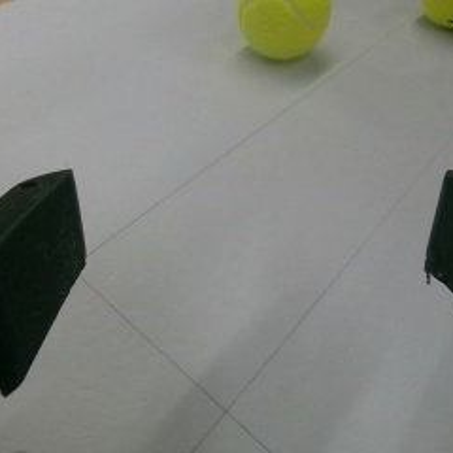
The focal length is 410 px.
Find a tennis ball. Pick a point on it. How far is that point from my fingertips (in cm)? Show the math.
Where the fingertips would meet: at (248, 208), depth: about 10.8 cm
Tennis ball: at (282, 23), depth: about 26.6 cm
Forward = object depth - fingertip depth = 26.6 - 10.8 = 15.8 cm
Right of the fingertips: about 2.9 cm
Down from the fingertips: about -12.8 cm
Distance = sqrt(forward^2 + right^2 + down^2) = sqrt(15.8^2 + 2.9^2 + (-12.8)^2) = 20.5 cm
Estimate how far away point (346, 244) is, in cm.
19.2
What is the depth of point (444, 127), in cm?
25.3
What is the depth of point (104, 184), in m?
0.218
